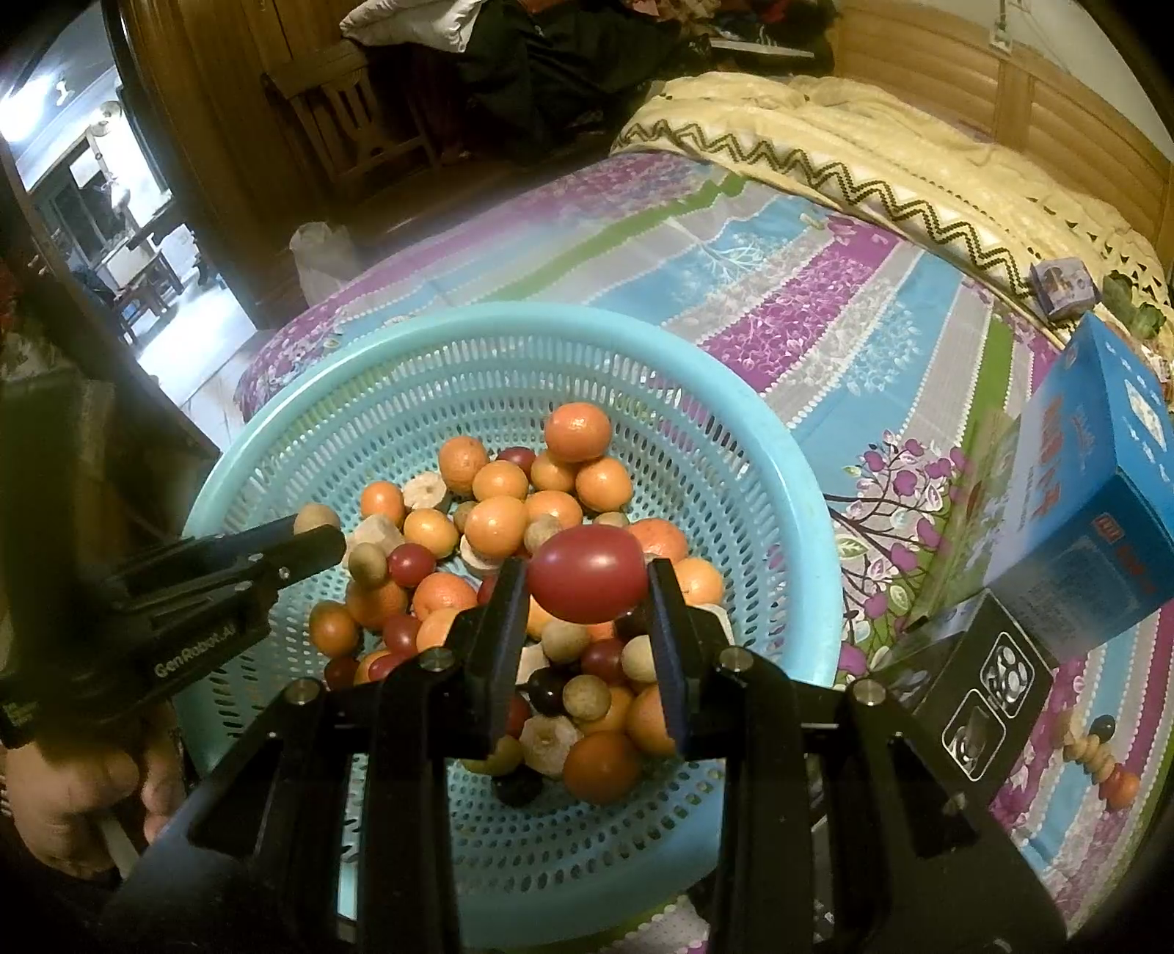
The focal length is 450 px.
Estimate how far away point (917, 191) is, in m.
0.45
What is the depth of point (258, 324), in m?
1.57
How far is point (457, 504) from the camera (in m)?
0.32
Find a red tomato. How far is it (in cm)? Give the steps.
Position in the image: (588, 574)
Opposite edges: (528, 580), (646, 568)
Size in the image = sqrt((646 - 528)^2 + (580 - 568)^2) = 119 px
Real size: about 3.1 cm
Depth = focal length * real size / size in the image = 450 * 3.1 / 119 = 11.7 cm
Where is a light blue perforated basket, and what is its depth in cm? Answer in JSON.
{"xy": [771, 470], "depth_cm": 20.2}
